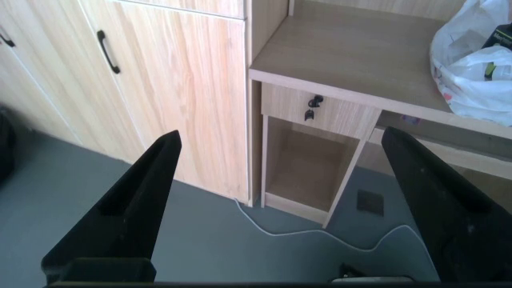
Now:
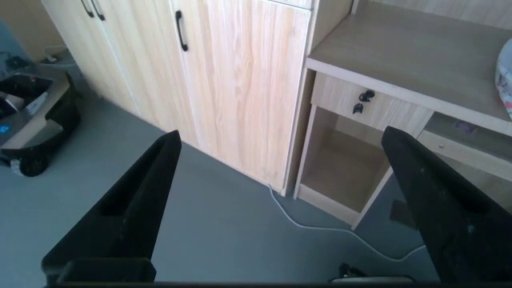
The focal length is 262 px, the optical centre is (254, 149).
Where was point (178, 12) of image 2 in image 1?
[100, 32]
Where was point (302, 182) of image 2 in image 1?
[266, 190]
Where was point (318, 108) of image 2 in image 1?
[270, 118]
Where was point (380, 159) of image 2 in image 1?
[339, 157]
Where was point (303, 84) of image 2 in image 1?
[250, 96]
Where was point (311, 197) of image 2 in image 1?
[279, 203]
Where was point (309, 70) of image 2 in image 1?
[253, 81]
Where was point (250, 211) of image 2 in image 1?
[218, 229]
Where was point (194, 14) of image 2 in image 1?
[119, 33]
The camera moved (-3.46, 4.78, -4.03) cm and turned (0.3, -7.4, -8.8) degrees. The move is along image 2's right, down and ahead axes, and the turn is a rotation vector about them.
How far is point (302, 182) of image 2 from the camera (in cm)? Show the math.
In image 1: (266, 190)
Lens distortion: small
Corrected for the turn = (266, 190) rotated by (-0.3, 7.4, 8.8) degrees = (294, 196)
Parallax in y = 196 − 182 = 14 px
Pixels from centre = 196 − 149 = 47 px
Depth = (focal length × move down − pixels from centre × move ahead) ÷ parallax = (262 × 4.78 − 47 × (-4.03)) ÷ 14 = (1252.36 − (-189.41)) ÷ 14 = 1441.77 ÷ 14 = 103.0 cm
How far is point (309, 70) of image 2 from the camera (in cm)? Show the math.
In image 1: (253, 81)
Lens distortion: small
Corrected for the turn = (253, 81) rotated by (-0.3, 7.4, 8.8) degrees = (297, 85)
Parallax in y = 85 − 70 = 15 px
Pixels from centre = 85 − 149 = -64 px
Depth = (focal length × move down − pixels from centre × move ahead) ÷ parallax = (262 × 4.78 − (-64) × (-4.03)) ÷ 15 = (1252.36 − 257.92) ÷ 15 = 994.44 ÷ 15 = 66.3 cm
